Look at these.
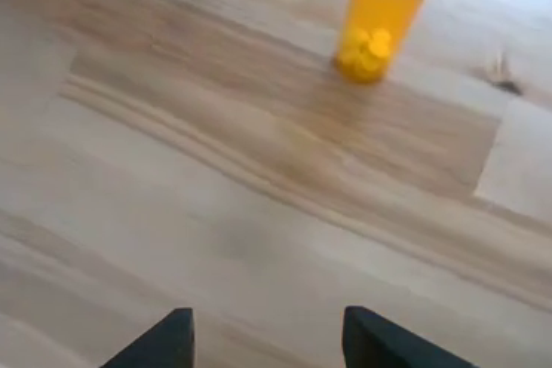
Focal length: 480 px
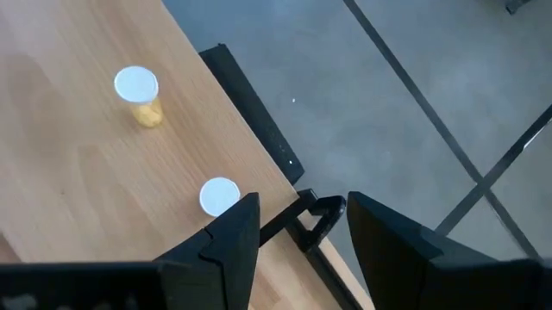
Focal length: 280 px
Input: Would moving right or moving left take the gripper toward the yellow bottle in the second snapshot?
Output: left
